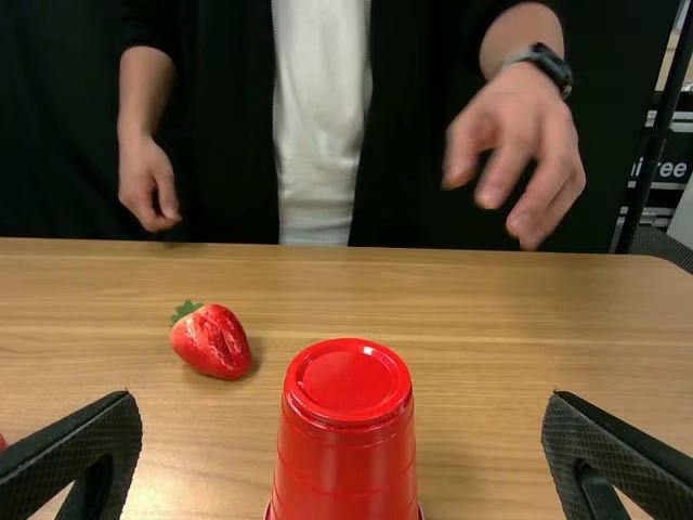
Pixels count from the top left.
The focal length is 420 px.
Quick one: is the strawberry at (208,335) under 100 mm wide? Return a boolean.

true

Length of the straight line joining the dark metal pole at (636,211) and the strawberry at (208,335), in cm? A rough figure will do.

Approximately 110 cm.

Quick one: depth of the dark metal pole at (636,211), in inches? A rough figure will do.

I'd say 41 in.

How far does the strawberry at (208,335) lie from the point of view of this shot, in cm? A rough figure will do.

36 cm, roughly.

